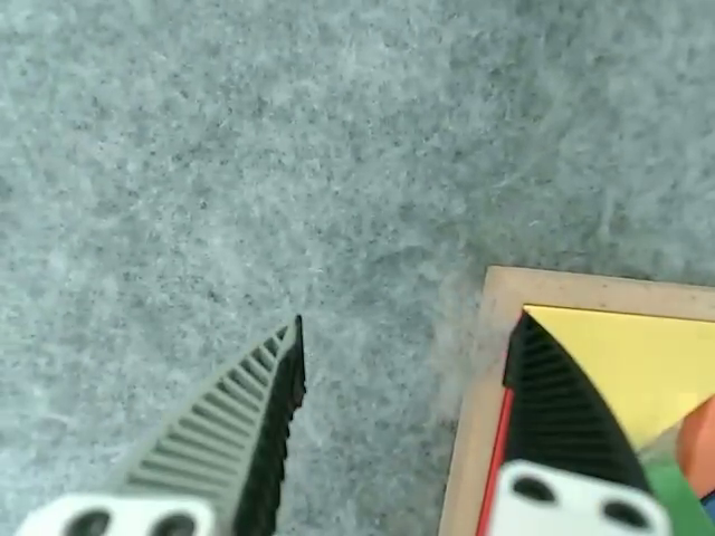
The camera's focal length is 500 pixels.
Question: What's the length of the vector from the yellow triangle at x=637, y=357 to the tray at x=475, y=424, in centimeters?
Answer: That's roughly 5.7 centimetres.

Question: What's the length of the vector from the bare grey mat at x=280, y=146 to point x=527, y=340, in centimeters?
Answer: That's roughly 8.4 centimetres.

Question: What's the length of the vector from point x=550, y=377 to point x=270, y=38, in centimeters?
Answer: That's roughly 11.1 centimetres.

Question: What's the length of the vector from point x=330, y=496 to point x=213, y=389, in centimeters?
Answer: That's roughly 8.7 centimetres.

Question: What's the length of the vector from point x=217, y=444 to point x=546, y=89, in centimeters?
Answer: That's roughly 13.1 centimetres.

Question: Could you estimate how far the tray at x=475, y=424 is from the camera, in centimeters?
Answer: Its depth is about 16.4 centimetres.

